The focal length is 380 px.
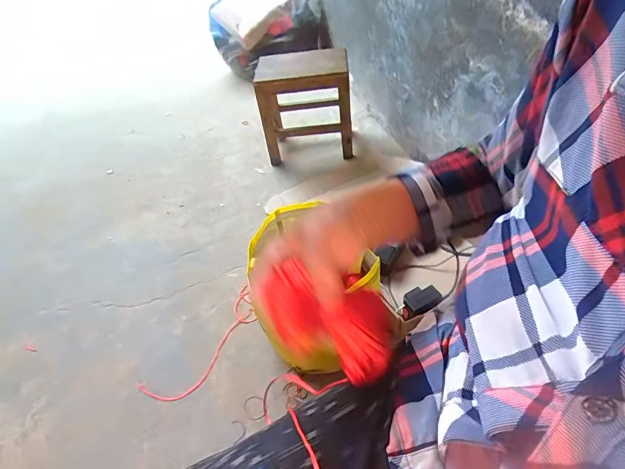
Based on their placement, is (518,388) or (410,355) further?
(410,355)

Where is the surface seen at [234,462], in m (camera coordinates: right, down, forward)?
(-0.065, 0.188, 0.311)

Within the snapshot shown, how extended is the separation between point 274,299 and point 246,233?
0.775 m

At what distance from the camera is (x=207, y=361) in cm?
82.0

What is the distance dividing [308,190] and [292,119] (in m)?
0.286

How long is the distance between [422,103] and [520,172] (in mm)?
780

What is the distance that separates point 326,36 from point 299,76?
0.684 metres

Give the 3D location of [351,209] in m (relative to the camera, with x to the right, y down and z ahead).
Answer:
(0.037, -0.024, 0.362)

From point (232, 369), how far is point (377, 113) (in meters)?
0.956

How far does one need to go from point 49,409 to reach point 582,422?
0.912 meters

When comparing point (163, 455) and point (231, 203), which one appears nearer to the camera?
point (163, 455)

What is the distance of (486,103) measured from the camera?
788mm

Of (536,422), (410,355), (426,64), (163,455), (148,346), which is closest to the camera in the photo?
(536,422)

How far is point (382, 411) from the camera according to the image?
1.027ft

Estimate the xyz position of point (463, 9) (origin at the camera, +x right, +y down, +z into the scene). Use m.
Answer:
(0.313, -0.467, 0.779)

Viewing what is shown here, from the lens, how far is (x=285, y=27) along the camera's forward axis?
1.393m

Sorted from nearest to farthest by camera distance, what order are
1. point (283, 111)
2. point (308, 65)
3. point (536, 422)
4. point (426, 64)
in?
point (536, 422), point (426, 64), point (308, 65), point (283, 111)

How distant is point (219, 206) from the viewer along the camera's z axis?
3.685ft

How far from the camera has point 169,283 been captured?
3.200ft

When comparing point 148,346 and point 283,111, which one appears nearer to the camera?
point 148,346

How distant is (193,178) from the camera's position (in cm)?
119.8

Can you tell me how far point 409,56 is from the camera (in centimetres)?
100.3

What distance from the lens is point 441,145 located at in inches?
38.59
